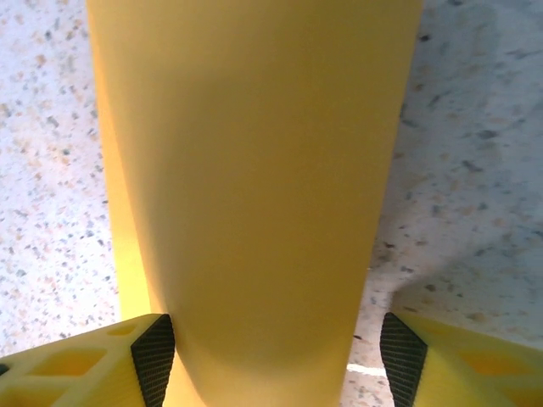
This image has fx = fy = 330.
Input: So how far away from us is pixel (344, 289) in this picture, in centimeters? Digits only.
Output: 9.4
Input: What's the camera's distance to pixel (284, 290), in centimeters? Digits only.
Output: 9.5
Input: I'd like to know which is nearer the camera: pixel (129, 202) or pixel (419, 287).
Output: pixel (419, 287)
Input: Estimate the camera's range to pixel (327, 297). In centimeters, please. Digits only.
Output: 9.5
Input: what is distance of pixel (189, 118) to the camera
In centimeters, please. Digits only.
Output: 8.5
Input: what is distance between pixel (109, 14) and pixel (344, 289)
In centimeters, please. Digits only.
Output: 9.8
